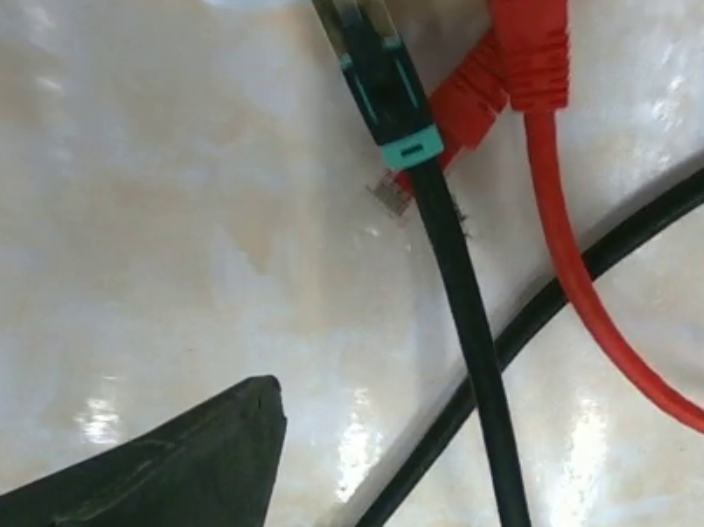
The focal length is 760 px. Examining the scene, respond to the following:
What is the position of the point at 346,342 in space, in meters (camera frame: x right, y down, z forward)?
(-0.001, 0.019, 0.184)

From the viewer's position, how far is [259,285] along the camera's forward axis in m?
0.18

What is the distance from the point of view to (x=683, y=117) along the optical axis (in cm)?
15.4

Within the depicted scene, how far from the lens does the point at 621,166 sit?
0.16 meters

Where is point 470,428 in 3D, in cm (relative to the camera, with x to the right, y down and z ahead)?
(3.1, 4.4, 19.6)

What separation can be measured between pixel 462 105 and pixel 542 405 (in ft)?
0.29

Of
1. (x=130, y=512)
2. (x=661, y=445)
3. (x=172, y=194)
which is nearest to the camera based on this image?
(x=130, y=512)

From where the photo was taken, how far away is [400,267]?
6.83 inches

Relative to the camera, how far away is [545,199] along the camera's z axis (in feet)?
0.49

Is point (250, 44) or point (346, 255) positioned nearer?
point (250, 44)

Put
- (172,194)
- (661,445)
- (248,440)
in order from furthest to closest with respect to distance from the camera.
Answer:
(661,445) → (172,194) → (248,440)

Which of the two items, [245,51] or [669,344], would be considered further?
[669,344]

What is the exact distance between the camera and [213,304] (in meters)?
0.18

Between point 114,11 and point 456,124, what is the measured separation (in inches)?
2.58

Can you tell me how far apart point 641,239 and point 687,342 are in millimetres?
38

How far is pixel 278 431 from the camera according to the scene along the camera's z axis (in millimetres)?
152

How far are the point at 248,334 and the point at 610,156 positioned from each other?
0.09 m

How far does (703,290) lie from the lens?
17.4cm

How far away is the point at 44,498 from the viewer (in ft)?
0.31

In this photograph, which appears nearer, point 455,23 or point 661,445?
point 455,23

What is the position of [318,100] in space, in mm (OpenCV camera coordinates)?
(-6, -32, 156)

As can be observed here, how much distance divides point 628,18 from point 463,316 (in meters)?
0.07
